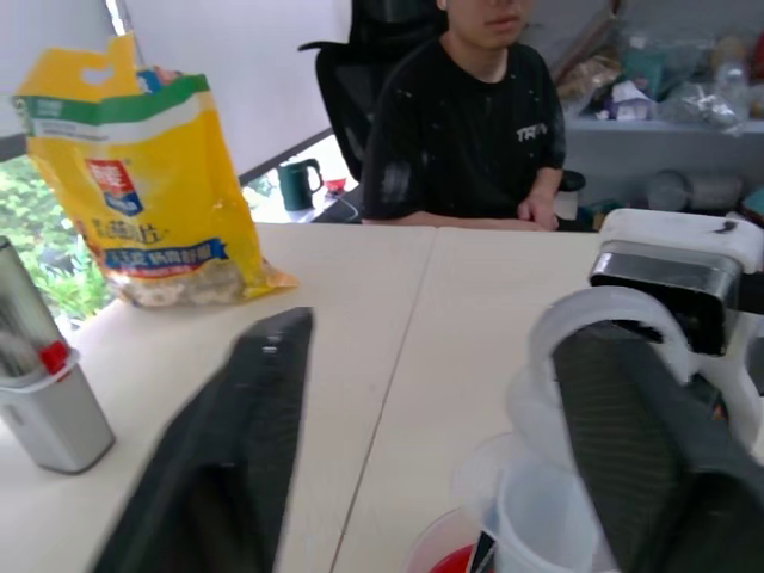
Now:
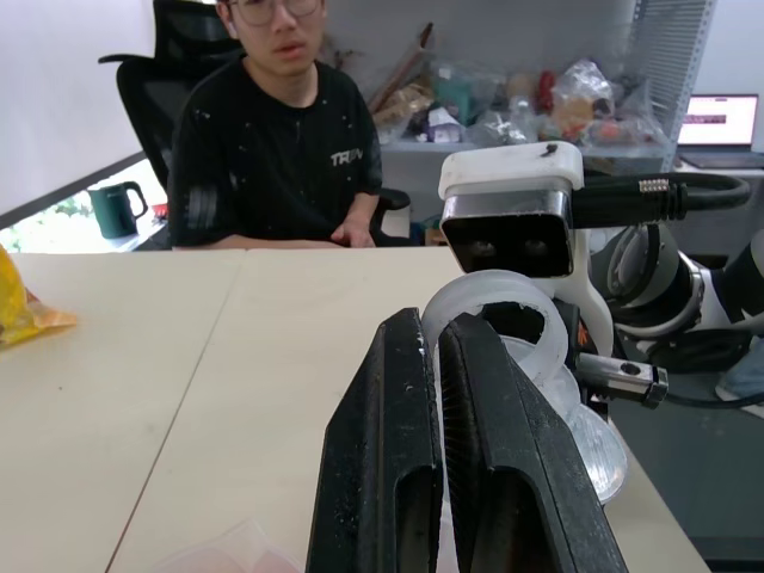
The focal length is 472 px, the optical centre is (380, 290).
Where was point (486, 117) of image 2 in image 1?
[683, 90]
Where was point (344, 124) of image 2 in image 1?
[531, 98]
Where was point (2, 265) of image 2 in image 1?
[249, 229]
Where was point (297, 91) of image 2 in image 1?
[491, 66]
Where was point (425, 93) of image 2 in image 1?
[611, 66]
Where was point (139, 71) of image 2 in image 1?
[332, 56]
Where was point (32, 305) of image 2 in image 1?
[265, 266]
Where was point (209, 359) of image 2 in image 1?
[416, 329]
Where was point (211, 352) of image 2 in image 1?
[418, 323]
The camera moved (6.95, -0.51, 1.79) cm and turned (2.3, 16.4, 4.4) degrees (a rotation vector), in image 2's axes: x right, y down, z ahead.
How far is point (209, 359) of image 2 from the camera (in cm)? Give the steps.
Match in image 1: (416, 329)
Lens distortion: small
Without the rotation = (416, 329) rotated by (-2.3, -16.4, -4.4) degrees = (283, 352)
Parallax in x = 283 - 209 = 74 px
Pixels from centre = 283 - 380 = -97 px
Depth = (focal length * move right - pixels from centre * move ahead) / parallax = (472 * 6.95 - (-97) * 1.79) / 74 = (3280.4 - (-173.63)) / 74 = 3454.03 / 74 = 46.7 cm
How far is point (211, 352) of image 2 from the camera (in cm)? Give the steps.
Match in image 1: (418, 323)
Lens distortion: small
Without the rotation = (418, 323) rotated by (-2.3, -16.4, -4.4) degrees = (285, 345)
Parallax in x = 285 - 211 = 74 px
Pixels from centre = 285 - 380 = -95 px
Depth = (focal length * move right - pixels from centre * move ahead) / parallax = (472 * 6.95 - (-95) * 1.79) / 74 = (3280.4 - (-170.05)) / 74 = 3450.45 / 74 = 46.6 cm
